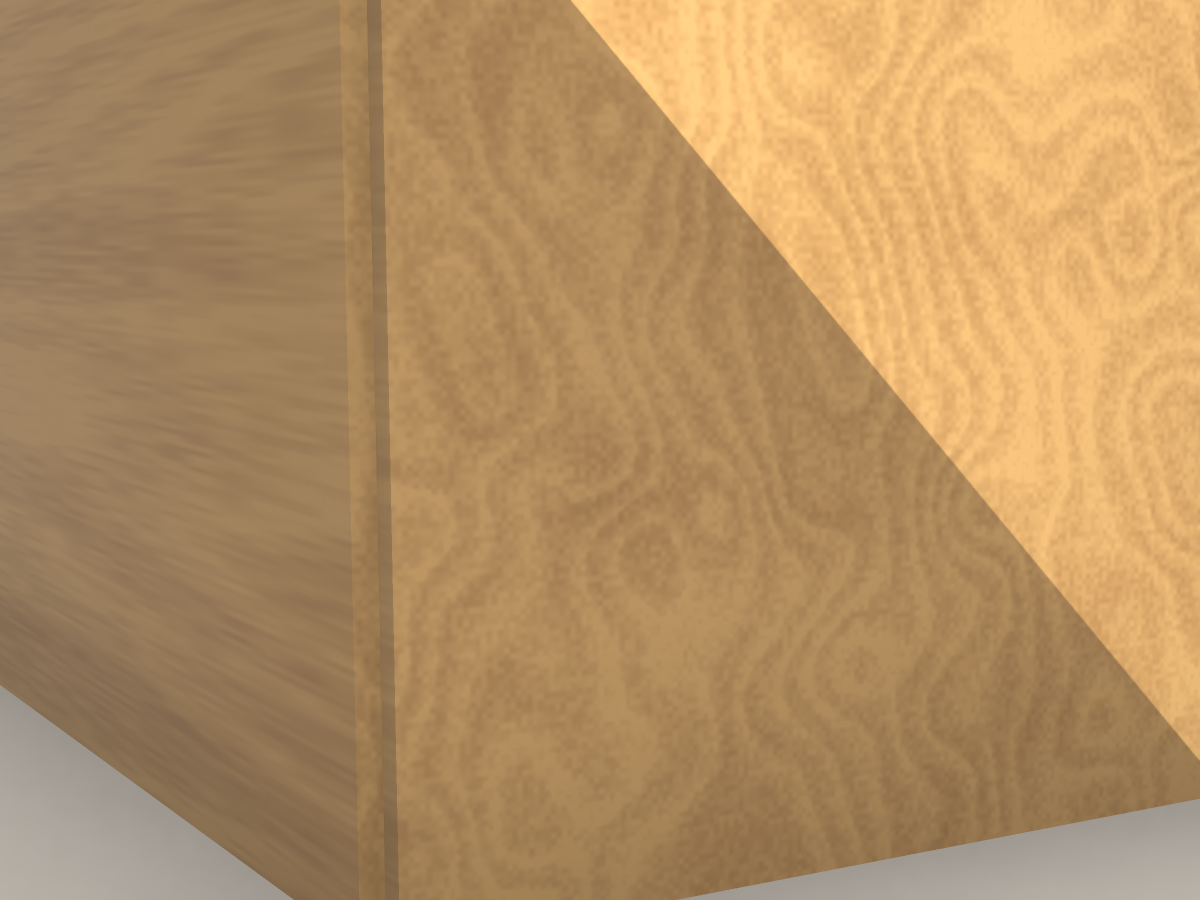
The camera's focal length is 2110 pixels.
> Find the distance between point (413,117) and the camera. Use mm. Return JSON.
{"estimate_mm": 250}
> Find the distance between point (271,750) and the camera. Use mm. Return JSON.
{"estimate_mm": 284}
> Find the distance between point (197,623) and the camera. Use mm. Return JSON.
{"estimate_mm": 308}
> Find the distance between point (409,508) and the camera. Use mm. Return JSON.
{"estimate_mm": 254}
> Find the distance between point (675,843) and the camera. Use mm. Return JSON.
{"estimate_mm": 277}
